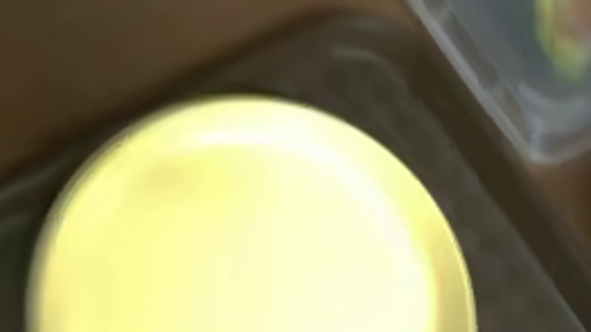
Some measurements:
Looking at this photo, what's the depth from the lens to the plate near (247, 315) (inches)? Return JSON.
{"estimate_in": 12.8}
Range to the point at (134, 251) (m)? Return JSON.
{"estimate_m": 0.319}
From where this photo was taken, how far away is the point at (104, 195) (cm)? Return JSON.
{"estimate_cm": 31.7}
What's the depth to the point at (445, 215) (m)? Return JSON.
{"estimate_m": 0.363}
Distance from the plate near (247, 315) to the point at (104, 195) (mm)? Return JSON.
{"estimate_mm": 82}
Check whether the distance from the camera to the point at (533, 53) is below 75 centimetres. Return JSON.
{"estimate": true}
